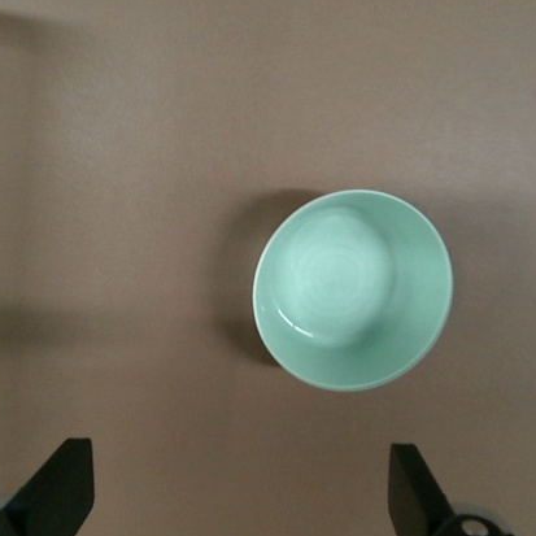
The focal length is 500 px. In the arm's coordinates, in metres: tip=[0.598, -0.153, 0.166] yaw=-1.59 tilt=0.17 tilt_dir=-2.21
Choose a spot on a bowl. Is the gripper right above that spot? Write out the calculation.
Bowl: at (352, 284)
Going straight down, the gripper lands at: (222, 328)
Gap right in the picture ≈ 0.088 m
Gap up in the picture ≈ 0.026 m
Picture right, in the arm's axes = (cos(yaw), sin(yaw)) = (cos(-1.59), sin(-1.59)) = (-0.019, -1.000)
Picture up, in the arm's axes = (-sin(yaw), cos(yaw)) = (1.000, -0.019)
Move = gap right * picture right + gap up * picture up = 0.088 * (-0.019, -1.000) + 0.026 * (1.000, -0.019) = (0.024, -0.088) m
New position = tip + move = (0.598, -0.153) + (0.024, -0.088) = (0.622, -0.241) m
Length of the move = sqrt(0.024^2 + (-0.088)^2) = 0.091 m
Lined up (within 0.02 m)? 0.091 >= 0.02, so no
